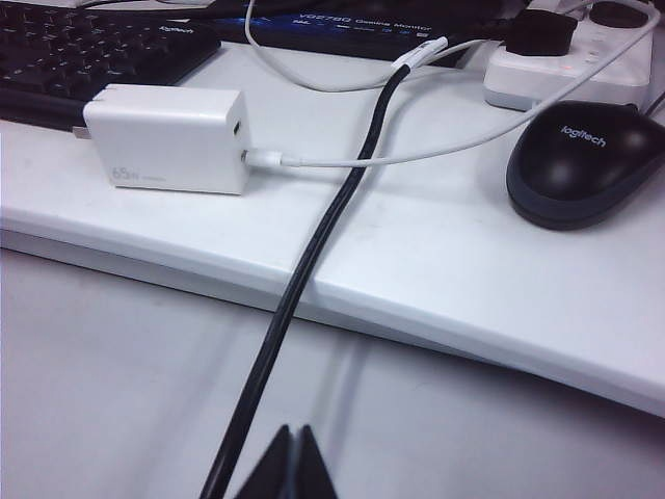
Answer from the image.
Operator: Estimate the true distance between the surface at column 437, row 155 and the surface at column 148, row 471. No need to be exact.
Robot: About 22 cm.
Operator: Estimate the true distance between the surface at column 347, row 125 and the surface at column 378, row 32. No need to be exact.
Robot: About 13 cm.
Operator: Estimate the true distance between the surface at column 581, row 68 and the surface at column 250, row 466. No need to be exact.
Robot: About 29 cm.
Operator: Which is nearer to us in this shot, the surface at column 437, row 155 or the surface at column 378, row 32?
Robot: The surface at column 437, row 155 is nearer.
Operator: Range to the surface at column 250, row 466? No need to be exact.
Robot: Depth: 18 cm.
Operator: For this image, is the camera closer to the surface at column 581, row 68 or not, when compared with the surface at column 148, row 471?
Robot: No
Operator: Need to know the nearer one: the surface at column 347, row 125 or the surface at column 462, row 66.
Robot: The surface at column 347, row 125 is the nearer one.
